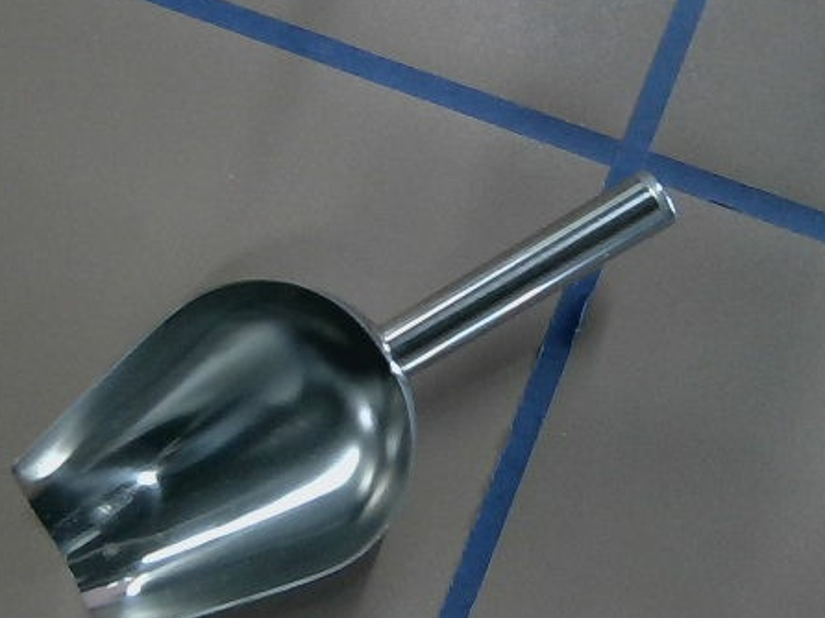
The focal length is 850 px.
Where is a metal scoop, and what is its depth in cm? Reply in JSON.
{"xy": [233, 465], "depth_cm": 29.4}
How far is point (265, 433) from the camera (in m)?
0.292
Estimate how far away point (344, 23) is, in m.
0.318
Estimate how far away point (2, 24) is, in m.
0.329
